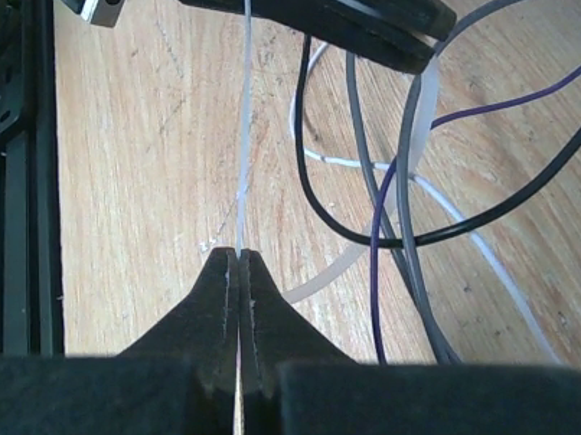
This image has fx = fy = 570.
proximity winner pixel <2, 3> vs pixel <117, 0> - Pixel <117, 0>.
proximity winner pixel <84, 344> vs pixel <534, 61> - Pixel <534, 61>.
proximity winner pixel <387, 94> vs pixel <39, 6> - Pixel <387, 94>.
